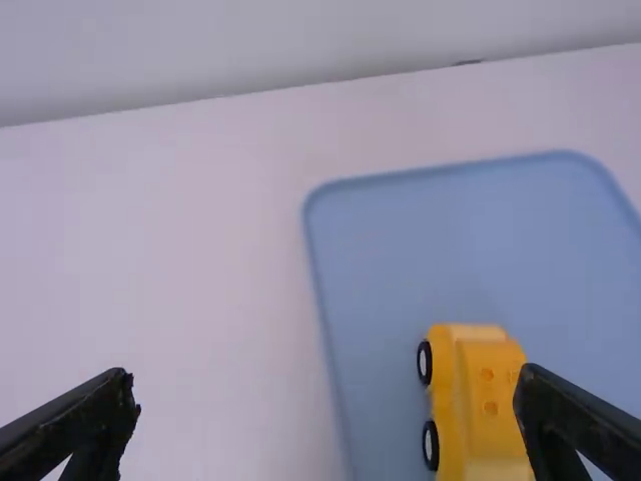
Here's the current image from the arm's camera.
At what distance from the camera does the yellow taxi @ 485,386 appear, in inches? 8.0 inches
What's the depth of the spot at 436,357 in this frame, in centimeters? 23.9 centimeters
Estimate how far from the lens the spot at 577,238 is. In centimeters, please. 31.2 centimeters
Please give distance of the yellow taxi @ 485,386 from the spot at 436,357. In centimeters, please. 4.0 centimeters
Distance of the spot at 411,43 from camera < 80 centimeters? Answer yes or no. yes
